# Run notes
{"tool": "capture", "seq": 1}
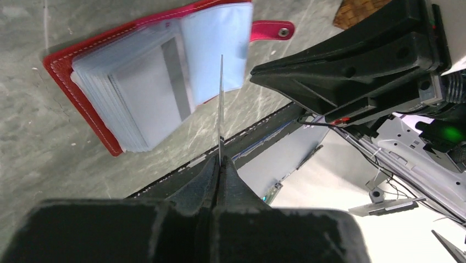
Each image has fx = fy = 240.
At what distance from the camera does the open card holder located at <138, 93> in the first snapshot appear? about 16.0 cm
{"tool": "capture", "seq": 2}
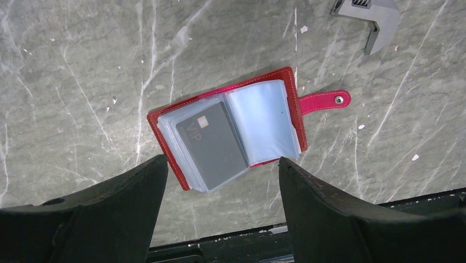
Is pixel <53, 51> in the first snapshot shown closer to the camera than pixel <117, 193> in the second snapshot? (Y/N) N
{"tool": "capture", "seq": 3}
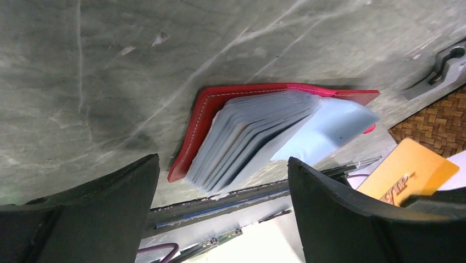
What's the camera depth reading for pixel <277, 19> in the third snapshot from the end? about 26.4 cm
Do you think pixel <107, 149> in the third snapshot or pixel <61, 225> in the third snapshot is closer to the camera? pixel <61, 225> in the third snapshot
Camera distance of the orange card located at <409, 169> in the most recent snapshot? about 16.6 cm
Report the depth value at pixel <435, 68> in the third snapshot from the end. about 14.4 cm
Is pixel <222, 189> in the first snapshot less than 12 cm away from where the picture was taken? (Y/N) Y
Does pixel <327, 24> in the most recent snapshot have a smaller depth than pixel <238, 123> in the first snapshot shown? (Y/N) Y
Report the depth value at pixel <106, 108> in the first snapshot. about 15.9 cm
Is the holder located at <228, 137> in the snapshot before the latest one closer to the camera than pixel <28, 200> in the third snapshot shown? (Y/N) N
